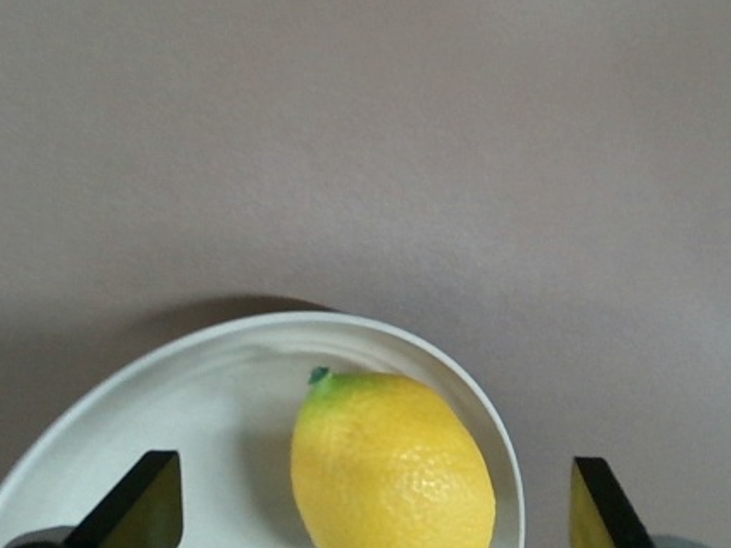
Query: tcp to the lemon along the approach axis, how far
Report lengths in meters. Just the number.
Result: 0.026
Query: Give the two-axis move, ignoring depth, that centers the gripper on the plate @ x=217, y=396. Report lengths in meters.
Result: left: 0.058 and up: 0.003
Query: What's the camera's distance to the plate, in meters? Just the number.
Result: 0.223
